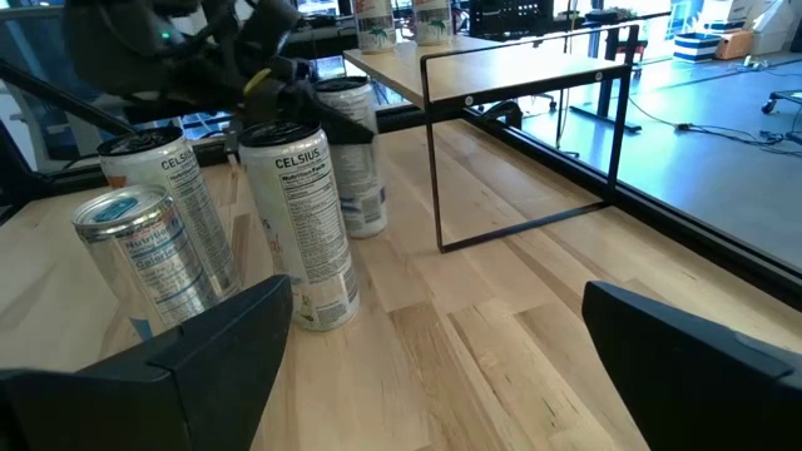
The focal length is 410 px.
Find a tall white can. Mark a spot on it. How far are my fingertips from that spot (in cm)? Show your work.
Where the fingertips would meet: pixel (447, 296), depth ≈ 10.9 cm
Tall white can: pixel (382, 36), depth ≈ 58.7 cm
Ahead = object depth - fingertip depth = 58.7 - 10.9 = 47.8 cm
Right of the fingertips ≈ -4.8 cm
Down from the fingertips ≈ -29.5 cm
Distance = √(ahead² + right² + down²) = √(47.8² + (-4.8)² + (-29.5)²) = 56.4 cm
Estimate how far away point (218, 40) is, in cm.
33.8
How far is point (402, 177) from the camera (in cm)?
56.5
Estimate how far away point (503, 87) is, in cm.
34.3
